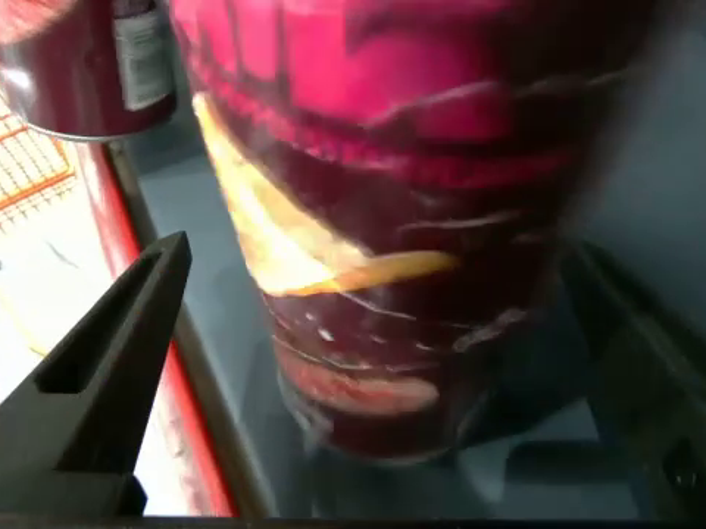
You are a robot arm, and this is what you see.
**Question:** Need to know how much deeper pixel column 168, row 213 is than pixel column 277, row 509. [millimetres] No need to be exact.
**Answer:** Around 62 millimeters

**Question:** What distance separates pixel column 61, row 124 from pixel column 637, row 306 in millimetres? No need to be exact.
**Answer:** Around 186 millimeters

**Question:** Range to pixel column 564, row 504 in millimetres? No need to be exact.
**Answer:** Around 132 millimeters

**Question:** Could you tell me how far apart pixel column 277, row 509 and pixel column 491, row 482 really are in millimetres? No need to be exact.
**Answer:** Around 61 millimeters

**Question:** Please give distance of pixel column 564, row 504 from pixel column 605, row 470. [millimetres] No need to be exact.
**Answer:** Around 16 millimeters

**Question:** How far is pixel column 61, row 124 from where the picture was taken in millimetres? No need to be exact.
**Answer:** Around 169 millimeters

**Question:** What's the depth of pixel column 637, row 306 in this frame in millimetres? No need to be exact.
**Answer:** Around 95 millimeters

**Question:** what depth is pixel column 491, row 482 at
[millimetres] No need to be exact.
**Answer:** Around 136 millimeters

